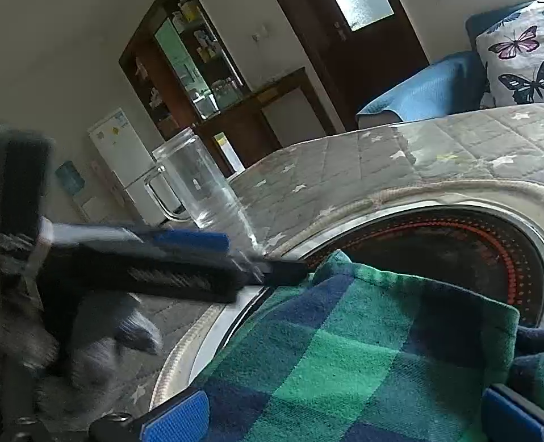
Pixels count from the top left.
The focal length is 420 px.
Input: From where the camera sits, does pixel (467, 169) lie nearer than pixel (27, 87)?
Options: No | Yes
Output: Yes
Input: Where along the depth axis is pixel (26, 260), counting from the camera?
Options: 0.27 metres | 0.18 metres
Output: 0.18 metres
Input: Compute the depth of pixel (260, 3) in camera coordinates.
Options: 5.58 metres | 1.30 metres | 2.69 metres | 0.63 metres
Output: 2.69 metres
